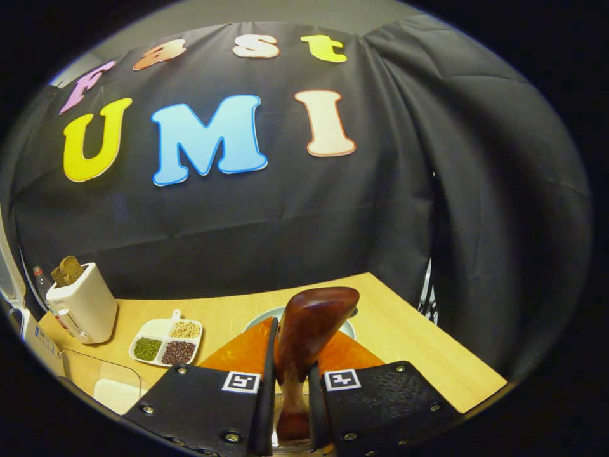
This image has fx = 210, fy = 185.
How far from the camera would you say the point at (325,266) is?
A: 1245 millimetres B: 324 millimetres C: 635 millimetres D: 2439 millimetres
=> C: 635 millimetres
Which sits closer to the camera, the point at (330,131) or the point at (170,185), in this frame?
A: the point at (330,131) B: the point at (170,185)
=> B: the point at (170,185)
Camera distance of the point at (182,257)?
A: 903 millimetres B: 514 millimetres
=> B: 514 millimetres
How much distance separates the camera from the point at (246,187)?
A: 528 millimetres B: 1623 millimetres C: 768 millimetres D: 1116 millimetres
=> A: 528 millimetres
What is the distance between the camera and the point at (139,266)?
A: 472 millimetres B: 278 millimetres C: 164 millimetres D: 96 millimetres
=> A: 472 millimetres
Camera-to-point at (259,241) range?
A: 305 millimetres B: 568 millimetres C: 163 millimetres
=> B: 568 millimetres
